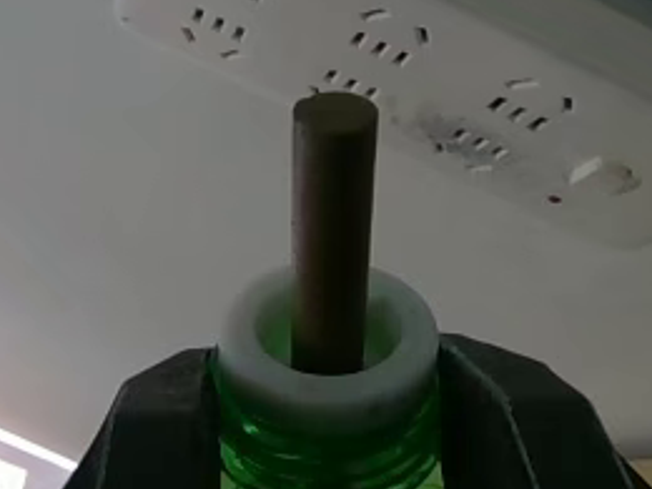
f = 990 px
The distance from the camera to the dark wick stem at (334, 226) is 8.3 cm.
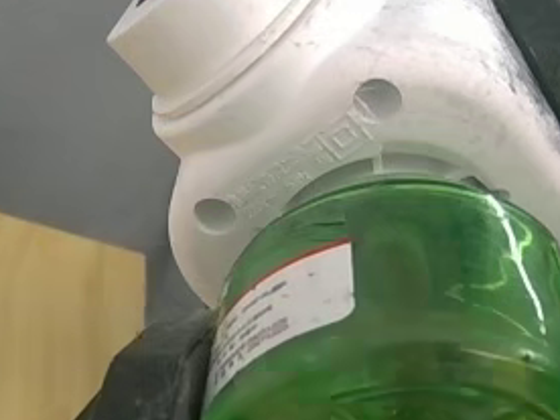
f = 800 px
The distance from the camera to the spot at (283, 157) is 10.0 cm.
